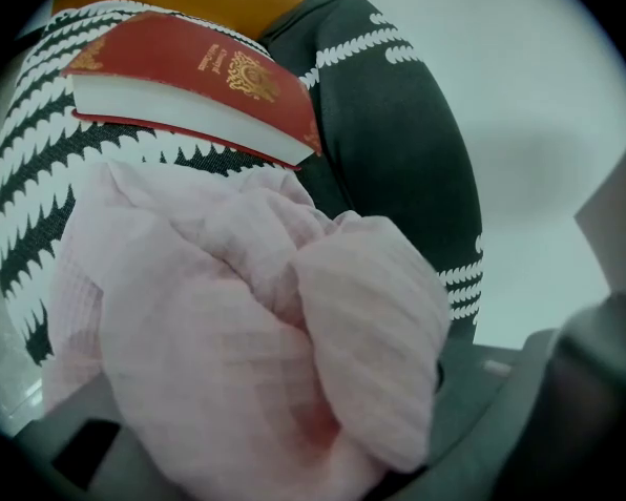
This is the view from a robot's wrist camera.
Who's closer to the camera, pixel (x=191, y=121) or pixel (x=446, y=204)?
pixel (x=191, y=121)
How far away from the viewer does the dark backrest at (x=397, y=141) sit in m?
0.264
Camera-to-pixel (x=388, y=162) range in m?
0.289
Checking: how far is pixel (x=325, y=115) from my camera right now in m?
0.291
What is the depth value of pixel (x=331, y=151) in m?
0.326
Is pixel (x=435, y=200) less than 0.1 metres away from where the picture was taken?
No
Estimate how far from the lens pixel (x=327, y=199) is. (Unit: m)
0.293
